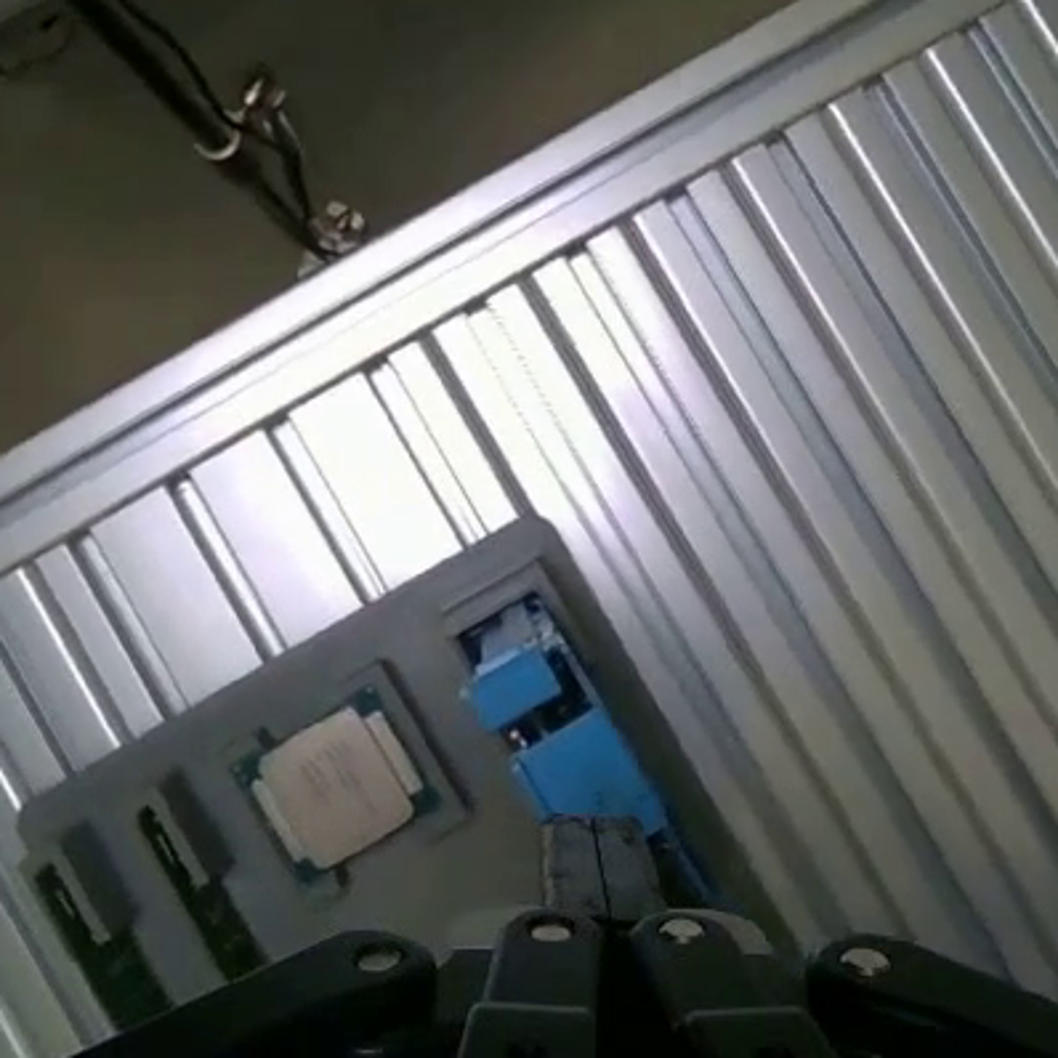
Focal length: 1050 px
- gripper opening for the small flat silver chip at <333, 793>: 5 centimeters.
- distance camera to the small flat silver chip at <333, 793>: 33 centimeters.
